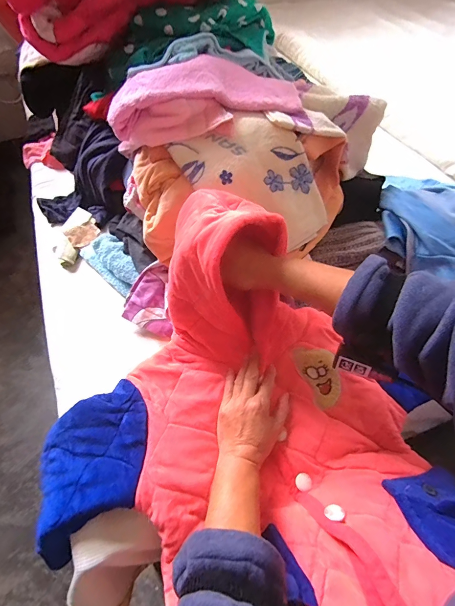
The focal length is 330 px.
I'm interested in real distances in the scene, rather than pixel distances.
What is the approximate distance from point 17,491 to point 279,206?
94.7 cm

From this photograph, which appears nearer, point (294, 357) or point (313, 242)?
point (294, 357)

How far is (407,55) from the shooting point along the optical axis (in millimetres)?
1331

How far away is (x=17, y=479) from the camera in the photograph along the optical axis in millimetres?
868

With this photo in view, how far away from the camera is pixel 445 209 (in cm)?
56.4

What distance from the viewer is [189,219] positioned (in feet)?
1.477

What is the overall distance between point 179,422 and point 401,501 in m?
0.281

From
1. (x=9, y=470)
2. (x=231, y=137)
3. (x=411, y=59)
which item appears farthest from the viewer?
(x=411, y=59)

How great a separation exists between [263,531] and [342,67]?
5.877 ft

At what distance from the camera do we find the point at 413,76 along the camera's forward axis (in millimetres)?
1408

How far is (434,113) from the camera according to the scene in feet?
4.882

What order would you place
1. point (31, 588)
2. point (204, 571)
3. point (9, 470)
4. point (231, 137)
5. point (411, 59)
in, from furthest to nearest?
point (411, 59) → point (9, 470) → point (31, 588) → point (231, 137) → point (204, 571)

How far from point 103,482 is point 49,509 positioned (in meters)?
0.079

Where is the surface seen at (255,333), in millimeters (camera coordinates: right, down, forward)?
(43, 46, 505)

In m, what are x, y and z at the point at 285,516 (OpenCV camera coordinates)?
(0.071, 0.260, 0.405)

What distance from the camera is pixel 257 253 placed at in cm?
43.6

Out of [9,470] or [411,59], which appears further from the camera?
[411,59]

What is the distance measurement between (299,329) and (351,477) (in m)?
0.211

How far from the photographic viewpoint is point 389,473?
16.54 inches

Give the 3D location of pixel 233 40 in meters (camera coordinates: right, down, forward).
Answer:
(0.010, -0.445, 0.563)

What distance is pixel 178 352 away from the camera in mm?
510

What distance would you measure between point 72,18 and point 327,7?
141.8 centimetres

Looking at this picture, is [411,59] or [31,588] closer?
[31,588]
